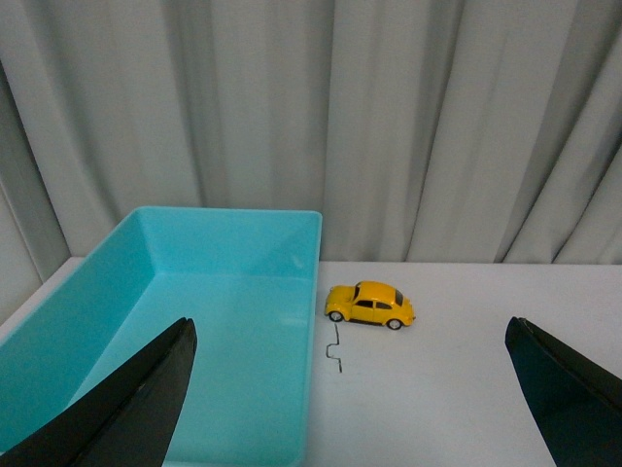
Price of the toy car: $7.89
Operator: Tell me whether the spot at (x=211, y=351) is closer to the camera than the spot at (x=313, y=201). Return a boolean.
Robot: true
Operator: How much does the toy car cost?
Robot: The toy car costs $7.89.
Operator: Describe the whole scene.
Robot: A white tabletop stands in front of a plain, light grey curtain, with a big turquoise bin on the left and a small yellow toy car near the middle. A thin, dark, crooked piece lies just in front of the car. Two dark gripper fingers reach in from the lower left and right.
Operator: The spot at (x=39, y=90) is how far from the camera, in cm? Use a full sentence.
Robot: The camera's distance to the spot at (x=39, y=90) comes out to 43.9 cm.
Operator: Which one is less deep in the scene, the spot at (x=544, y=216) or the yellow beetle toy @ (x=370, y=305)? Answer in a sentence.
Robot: In the comparison between the spot at (x=544, y=216) and the yellow beetle toy @ (x=370, y=305), the closer to the camera is the yellow beetle toy @ (x=370, y=305).
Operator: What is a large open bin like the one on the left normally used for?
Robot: Holding or storing things.
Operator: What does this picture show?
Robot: A wrist or gripper camera view of a white table with a large open container and a toy on it, in front of a pale curtain.
